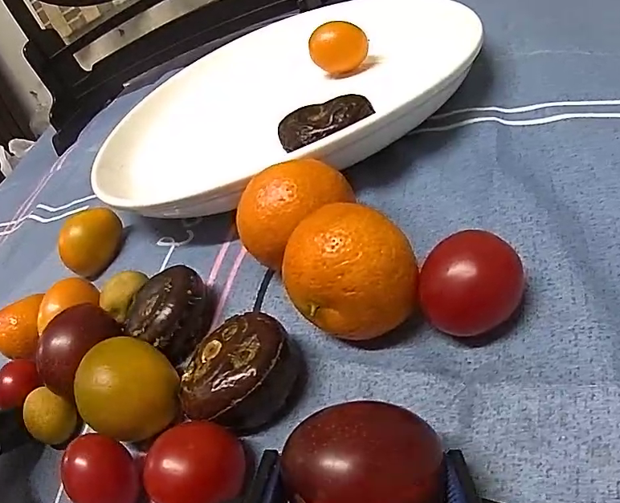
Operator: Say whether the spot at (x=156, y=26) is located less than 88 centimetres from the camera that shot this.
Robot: Nope
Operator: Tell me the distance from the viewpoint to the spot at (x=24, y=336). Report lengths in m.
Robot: 0.223 metres
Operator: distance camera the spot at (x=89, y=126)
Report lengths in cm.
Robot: 55.5 centimetres
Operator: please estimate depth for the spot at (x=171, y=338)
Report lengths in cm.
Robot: 18.2 centimetres
